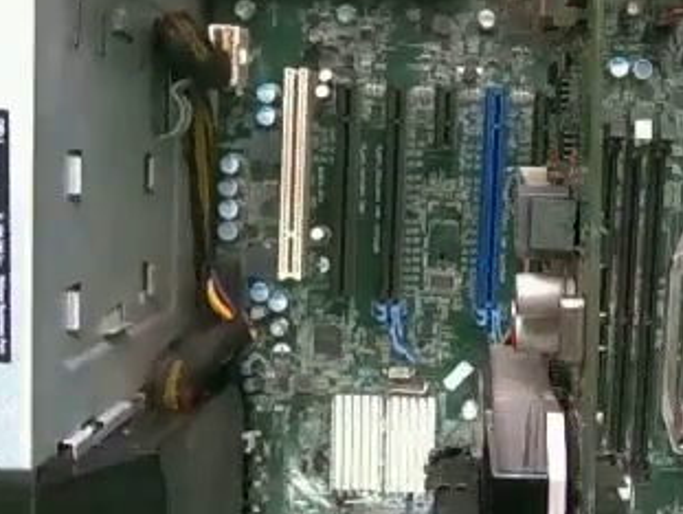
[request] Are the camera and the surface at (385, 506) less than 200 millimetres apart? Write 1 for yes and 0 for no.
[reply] 0
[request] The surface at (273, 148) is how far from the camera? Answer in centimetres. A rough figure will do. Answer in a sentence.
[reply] The z-distance from the camera to the surface at (273, 148) is 36 centimetres.
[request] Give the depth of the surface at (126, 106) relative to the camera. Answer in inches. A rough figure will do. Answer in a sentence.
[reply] The z-distance from the camera to the surface at (126, 106) is 12 inches.
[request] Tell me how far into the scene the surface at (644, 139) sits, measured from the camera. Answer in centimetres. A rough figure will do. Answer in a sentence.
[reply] Relative to the camera, the surface at (644, 139) sits at a depth of 33 centimetres.
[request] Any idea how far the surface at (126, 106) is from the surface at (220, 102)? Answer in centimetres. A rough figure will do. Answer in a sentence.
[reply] distance from the surface at (126, 106) to the surface at (220, 102) is roughly 8 centimetres
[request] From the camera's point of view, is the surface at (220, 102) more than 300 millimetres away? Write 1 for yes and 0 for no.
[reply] 1
